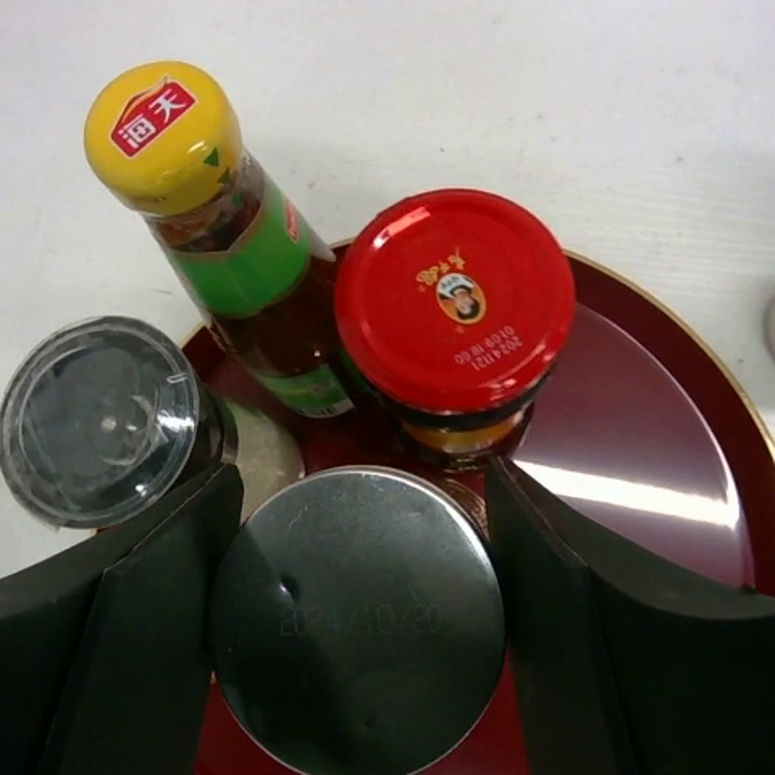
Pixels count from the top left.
width of the sauce bottle at (257, 270) in scene - 1.4 inches
depth of the sauce bottle at (257, 270) - 6.8 inches
